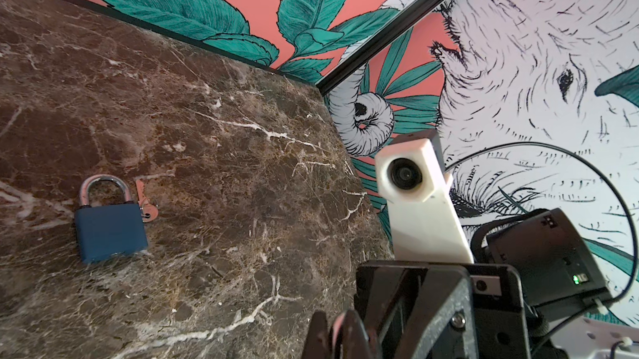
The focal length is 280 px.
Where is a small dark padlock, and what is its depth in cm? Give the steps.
Location: (111, 233)
Endpoints: (98, 174), (115, 254)
Apparent size = √((115 − 98)² + (254 − 174)²) = 82 px
True size ≈ 7.1 cm
Distance = focal length × true size ÷ apparent size = 280 × 7.1 ÷ 82 = 24.2 cm
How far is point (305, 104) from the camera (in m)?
0.659
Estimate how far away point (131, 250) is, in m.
0.242
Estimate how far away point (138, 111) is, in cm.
31.6
